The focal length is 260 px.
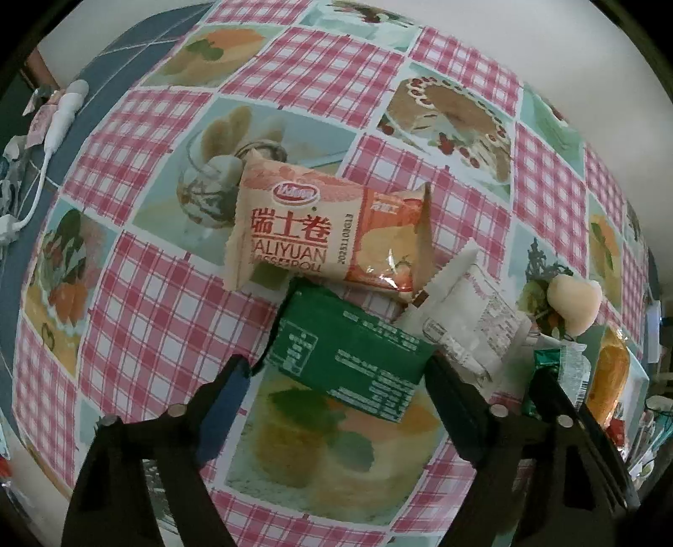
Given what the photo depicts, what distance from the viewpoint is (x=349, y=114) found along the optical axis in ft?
0.496

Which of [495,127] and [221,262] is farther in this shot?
[495,127]

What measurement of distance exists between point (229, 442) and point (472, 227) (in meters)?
0.201

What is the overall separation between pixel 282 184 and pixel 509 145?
210 mm

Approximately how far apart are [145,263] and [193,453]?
4.83 inches

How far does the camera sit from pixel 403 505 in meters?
0.122

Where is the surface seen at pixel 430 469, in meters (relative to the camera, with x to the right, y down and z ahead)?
(0.061, 0.115, 0.128)

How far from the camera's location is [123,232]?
126mm

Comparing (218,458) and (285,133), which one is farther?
(285,133)

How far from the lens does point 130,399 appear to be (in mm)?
113

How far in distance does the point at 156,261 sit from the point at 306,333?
102mm

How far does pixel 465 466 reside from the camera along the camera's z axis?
13.0 centimetres

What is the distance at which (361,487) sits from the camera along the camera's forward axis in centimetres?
12.2

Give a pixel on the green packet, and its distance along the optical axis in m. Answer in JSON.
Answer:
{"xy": [349, 362], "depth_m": 0.108}

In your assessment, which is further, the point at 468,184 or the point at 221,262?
the point at 468,184

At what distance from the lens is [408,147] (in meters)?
0.153

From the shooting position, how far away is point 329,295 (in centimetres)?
11.5

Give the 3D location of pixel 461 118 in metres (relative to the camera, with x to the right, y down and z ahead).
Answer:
(0.106, -0.144, 0.163)
